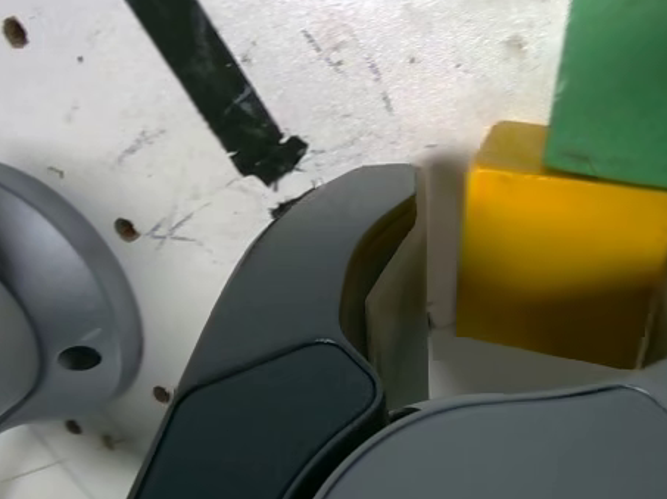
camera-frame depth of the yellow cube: 4 in
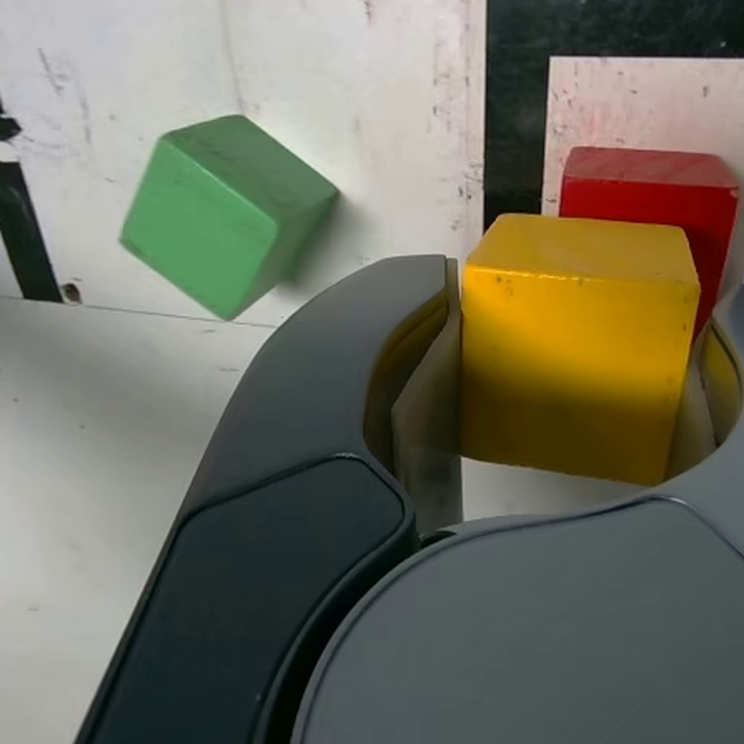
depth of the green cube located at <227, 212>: 7 in
